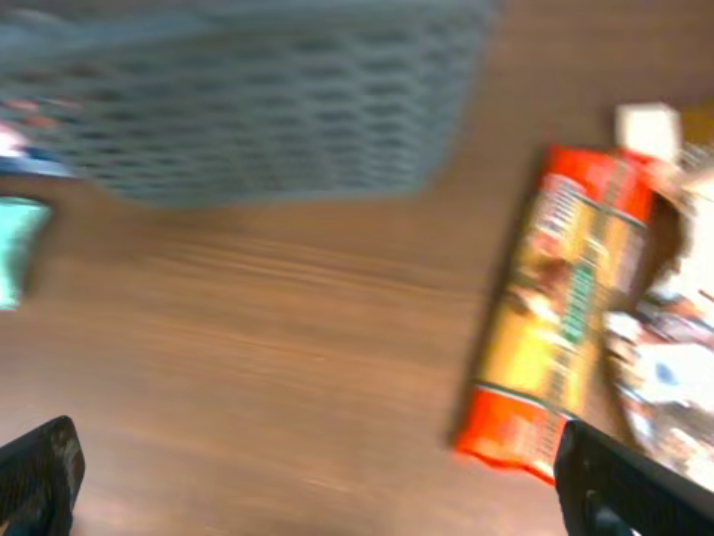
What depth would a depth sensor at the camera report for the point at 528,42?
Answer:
543 millimetres
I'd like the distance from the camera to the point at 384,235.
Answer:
480 millimetres
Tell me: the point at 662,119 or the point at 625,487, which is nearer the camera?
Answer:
the point at 625,487
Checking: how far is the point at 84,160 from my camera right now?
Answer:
384 millimetres
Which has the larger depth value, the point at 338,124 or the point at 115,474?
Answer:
the point at 115,474
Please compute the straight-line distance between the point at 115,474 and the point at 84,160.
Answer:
283 millimetres
